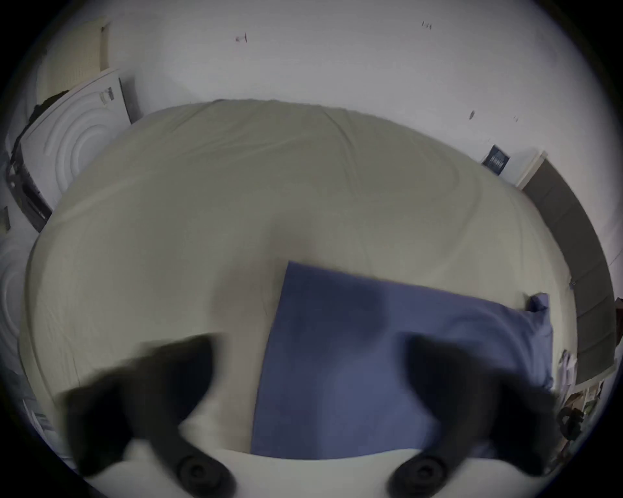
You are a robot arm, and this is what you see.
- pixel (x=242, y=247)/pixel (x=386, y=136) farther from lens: pixel (x=386, y=136)
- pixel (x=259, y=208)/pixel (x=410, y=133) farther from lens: pixel (x=410, y=133)
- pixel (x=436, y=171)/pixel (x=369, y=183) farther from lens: pixel (x=436, y=171)
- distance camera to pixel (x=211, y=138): 29.5 cm
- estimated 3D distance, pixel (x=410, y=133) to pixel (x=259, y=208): 57.6 cm
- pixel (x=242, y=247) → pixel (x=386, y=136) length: 44.8 cm
